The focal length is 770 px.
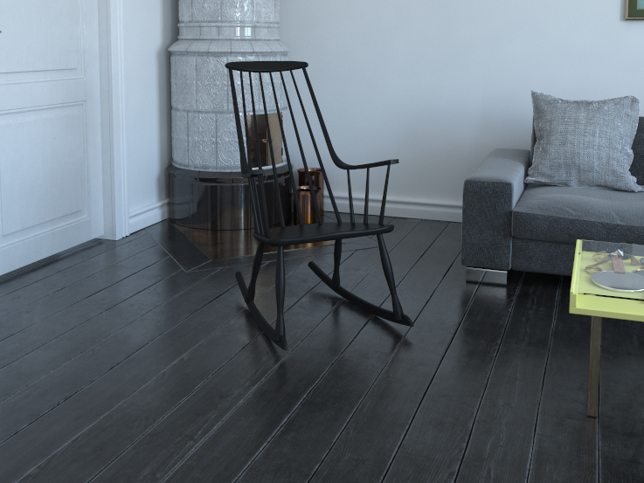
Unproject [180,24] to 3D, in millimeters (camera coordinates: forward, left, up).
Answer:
(4394, 832, 1266)

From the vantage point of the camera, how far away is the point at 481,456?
2.17 meters

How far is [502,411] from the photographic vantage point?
240 centimetres

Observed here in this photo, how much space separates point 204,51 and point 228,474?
2738mm

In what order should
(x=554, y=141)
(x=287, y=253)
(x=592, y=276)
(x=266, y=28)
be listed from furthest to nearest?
(x=592, y=276), (x=266, y=28), (x=287, y=253), (x=554, y=141)

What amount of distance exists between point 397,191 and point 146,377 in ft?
8.20

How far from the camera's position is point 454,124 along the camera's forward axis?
179 inches

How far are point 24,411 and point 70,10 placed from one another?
217cm

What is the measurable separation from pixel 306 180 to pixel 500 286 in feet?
5.34

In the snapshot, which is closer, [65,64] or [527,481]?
[527,481]

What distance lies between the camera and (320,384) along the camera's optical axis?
259 centimetres

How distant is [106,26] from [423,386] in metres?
2.59

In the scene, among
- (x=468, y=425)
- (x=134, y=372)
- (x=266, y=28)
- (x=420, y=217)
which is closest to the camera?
(x=468, y=425)

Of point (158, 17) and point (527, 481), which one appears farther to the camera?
point (158, 17)

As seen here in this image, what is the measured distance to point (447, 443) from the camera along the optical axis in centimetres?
223

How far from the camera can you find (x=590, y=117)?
12.2 feet

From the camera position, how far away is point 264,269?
377 cm

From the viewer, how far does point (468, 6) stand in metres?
4.35

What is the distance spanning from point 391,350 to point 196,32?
7.74 feet

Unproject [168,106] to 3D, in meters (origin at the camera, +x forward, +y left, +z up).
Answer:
(4.65, 0.94, 0.82)

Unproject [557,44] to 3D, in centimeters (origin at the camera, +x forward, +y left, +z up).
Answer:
(423, -134, 111)

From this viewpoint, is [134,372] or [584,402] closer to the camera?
[584,402]

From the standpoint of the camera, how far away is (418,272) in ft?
12.2
